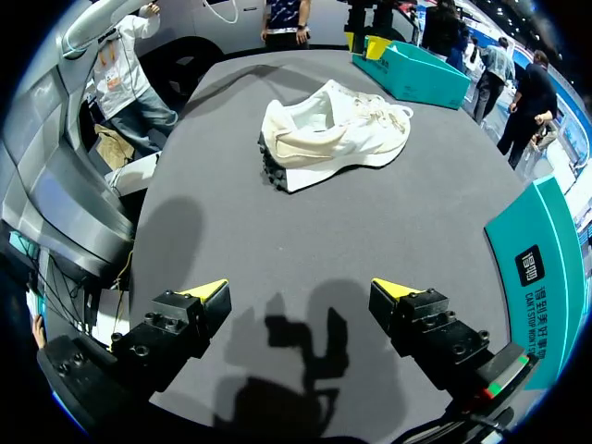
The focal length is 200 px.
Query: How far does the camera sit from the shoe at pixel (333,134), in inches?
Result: 9.2 inches
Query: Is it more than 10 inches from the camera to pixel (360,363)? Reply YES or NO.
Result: NO
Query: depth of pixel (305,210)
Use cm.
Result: 26.8 centimeters
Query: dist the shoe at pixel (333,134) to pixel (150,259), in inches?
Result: 12.7 inches
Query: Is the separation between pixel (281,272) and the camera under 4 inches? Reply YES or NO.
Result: NO
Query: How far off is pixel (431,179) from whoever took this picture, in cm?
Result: 29.2 centimeters
